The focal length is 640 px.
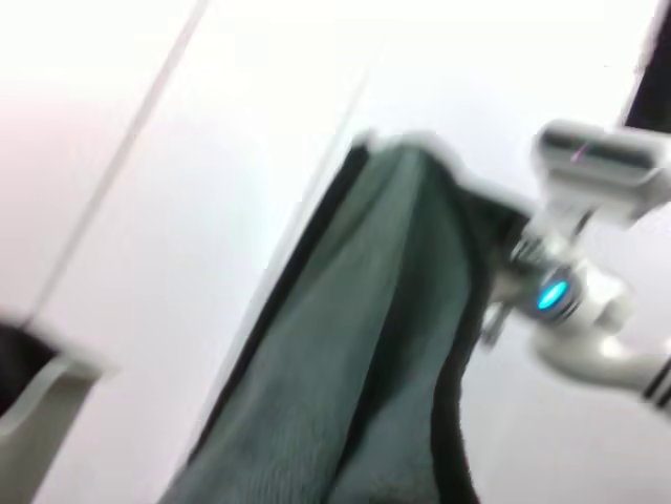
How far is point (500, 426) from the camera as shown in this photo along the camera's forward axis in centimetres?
85.3

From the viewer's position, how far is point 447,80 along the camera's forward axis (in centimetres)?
93.5

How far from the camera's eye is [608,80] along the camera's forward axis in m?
0.93

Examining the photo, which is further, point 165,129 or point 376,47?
point 376,47

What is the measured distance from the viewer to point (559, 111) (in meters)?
0.92

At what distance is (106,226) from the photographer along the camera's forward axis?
0.65m

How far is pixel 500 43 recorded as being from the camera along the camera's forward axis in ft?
3.10

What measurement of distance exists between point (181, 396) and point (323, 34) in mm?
516

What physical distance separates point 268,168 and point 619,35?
21.73 inches

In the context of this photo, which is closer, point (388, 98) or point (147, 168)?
point (147, 168)

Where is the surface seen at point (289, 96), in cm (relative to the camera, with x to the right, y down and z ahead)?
(-5.1, -21.0, 84.6)

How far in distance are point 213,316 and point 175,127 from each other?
256mm

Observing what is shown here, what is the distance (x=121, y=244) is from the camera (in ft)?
2.21

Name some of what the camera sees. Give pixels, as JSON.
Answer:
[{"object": "blue light", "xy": [550, 296]}]

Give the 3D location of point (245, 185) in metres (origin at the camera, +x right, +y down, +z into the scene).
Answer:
(-0.106, -0.089, 0.817)

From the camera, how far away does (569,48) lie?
0.94 meters

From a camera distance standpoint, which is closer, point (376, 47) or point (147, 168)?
point (147, 168)

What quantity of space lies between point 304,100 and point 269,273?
0.24 meters
